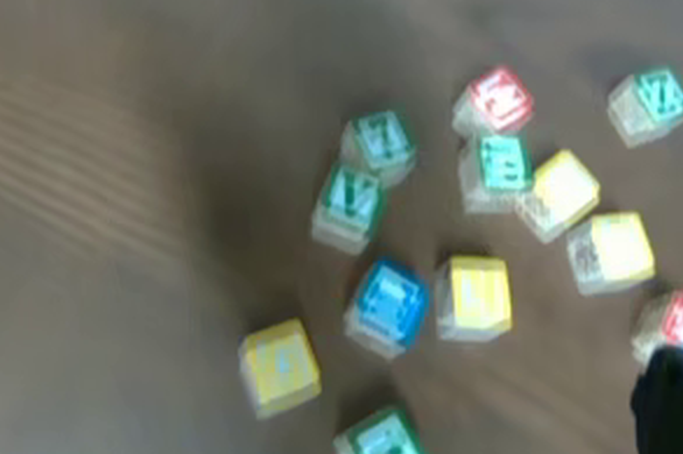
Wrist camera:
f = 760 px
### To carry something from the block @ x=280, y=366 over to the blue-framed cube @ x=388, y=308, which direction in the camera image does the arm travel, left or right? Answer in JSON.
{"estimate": "right"}

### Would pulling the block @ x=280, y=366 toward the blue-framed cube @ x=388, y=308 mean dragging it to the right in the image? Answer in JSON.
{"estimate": "yes"}

